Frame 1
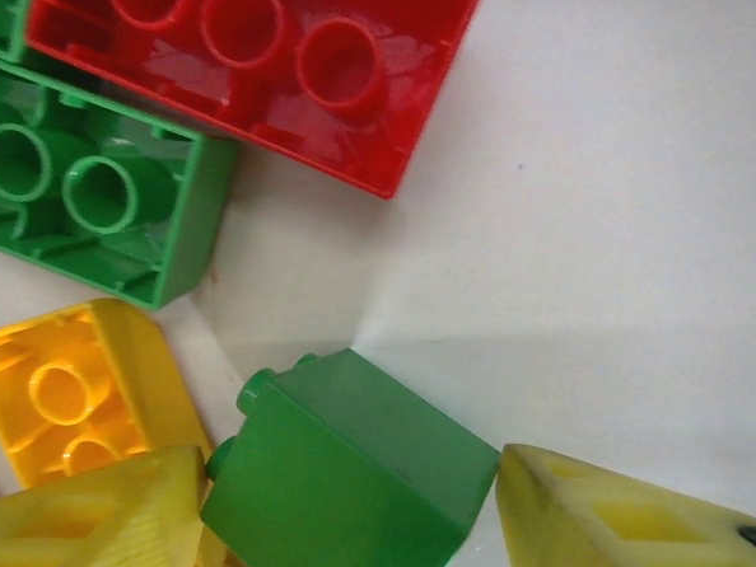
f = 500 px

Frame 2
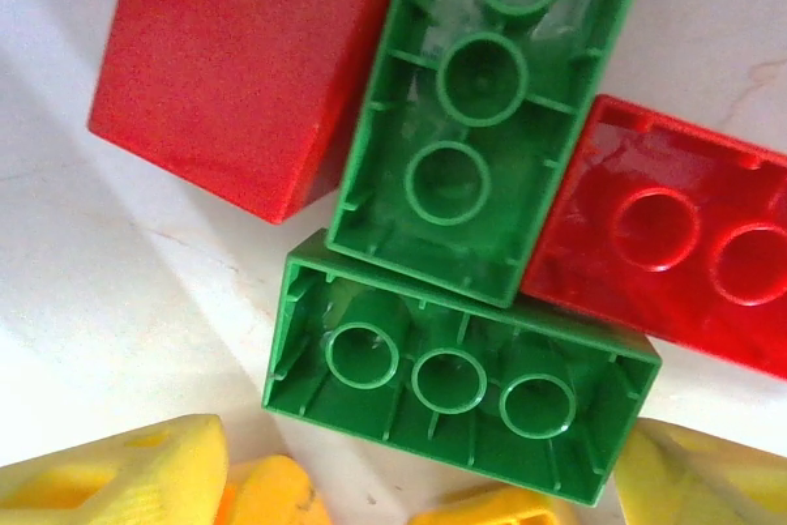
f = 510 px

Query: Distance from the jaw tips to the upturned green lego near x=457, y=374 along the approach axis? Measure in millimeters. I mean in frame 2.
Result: 6 mm
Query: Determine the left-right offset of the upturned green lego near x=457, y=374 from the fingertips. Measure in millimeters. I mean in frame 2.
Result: right by 6 mm
